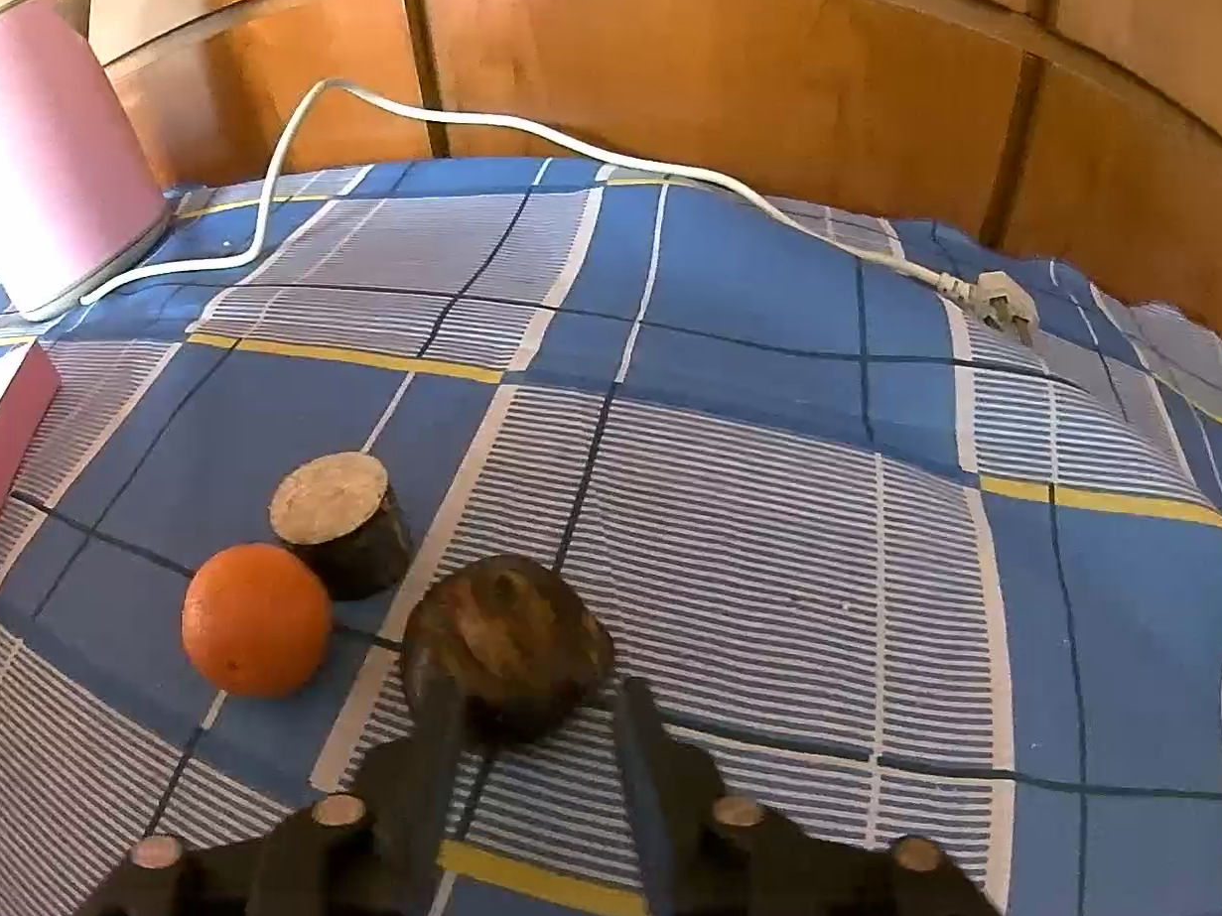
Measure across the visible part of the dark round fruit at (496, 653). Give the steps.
Physical size ≈ 4.3 cm
Edges: (434, 585), (560, 724)
Apparent size = √((560 − 434)² + (724 − 585)²) = 188 px
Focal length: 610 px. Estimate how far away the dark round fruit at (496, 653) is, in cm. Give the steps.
Depth = focal length × physical size ÷ apparent size = 610 × 4.3 ÷ 188 = 14.0 cm
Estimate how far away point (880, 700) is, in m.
0.140
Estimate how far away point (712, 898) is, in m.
0.061
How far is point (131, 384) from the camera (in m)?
0.243
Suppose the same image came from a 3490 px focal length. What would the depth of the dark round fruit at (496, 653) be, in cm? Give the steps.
Depth = focal length × physical size ÷ apparent size = 3490 × 4.3 ÷ 188 = 79.8 cm
